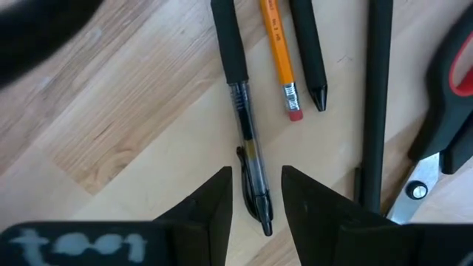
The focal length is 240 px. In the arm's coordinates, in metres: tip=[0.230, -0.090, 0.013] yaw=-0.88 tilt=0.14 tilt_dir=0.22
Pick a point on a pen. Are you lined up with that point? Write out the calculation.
Pen: pixel (259, 206)
Going straight down, the gripper lands at: (255, 163)
Offset right in the image ≈ 0.002 m
Offset up in the image ≈ -0.025 m
Image right, in the arm's axes = (cos(yaw), sin(yaw)) = (cos(-0.88), sin(-0.88)) = (0.637, -0.771)
Image up, in the arm's axes = (-sin(yaw), cos(yaw)) = (0.771, 0.637)
Move = offset right × image right + offset up × image up = 0.002 × (0.637, -0.771) + (-0.025) × (0.771, 0.637) = (-0.018, -0.017) m
New position = tip + move = (0.230, -0.090) + (-0.018, -0.017) = (0.212, -0.107) m
Distance to move = √((-0.018)² + (-0.017)²) = 0.025 m
Lined up (within 0.02 m)? 0.025 ≥ 0.02, so no
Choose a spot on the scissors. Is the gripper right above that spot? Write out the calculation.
Scissors: pixel (440, 151)
Going straight down, the gripper lands at: (255, 163)
Offset right in the image ≈ 0.098 m
Offset up in the image ≈ 0.006 m
Image right, in the arm's axes = (cos(yaw), sin(yaw)) = (cos(-0.88), sin(-0.88)) = (0.637, -0.771)
Image up, in the arm's axes = (-sin(yaw), cos(yaw)) = (0.771, 0.637)
Move = offset right × image right + offset up × image up = 0.098 × (0.637, -0.771) + 0.006 × (0.771, 0.637) = (0.067, -0.072) m
New position = tip + move = (0.230, -0.090) + (0.067, -0.072) = (0.297, -0.162) m
Distance to move = √(0.067² + (-0.072)²) = 0.098 m
Lined up (within 0.02 m)? 0.098 ≥ 0.02, so no
